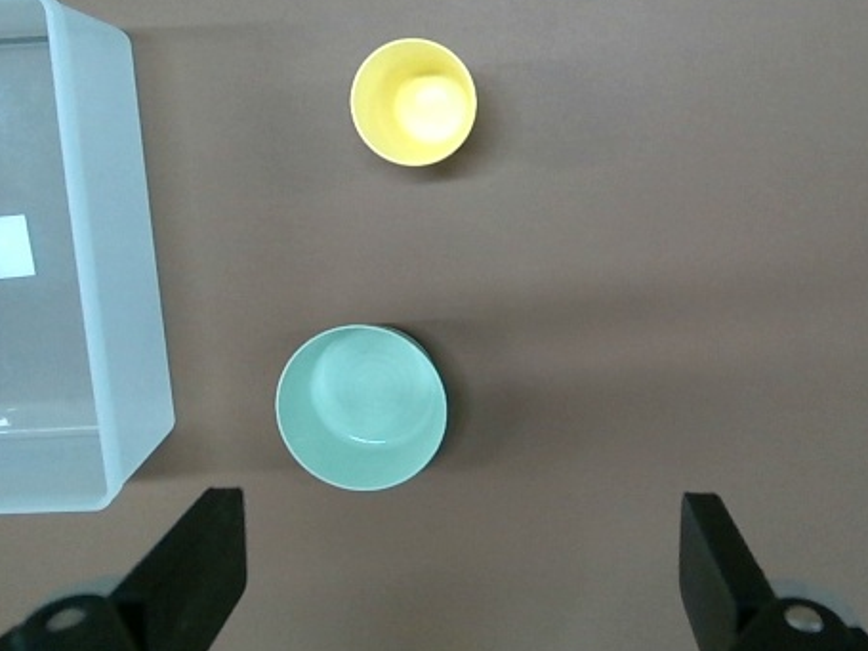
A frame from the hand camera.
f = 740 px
Looking through the camera, the bowl is about 0.567 m away.
The distance from the camera to the cup is 0.528 m.
The true width of the bowl is 0.125 m.
The actual distance between the bowl @ (361,409) and the cup @ (413,105) is close to 0.234 m.
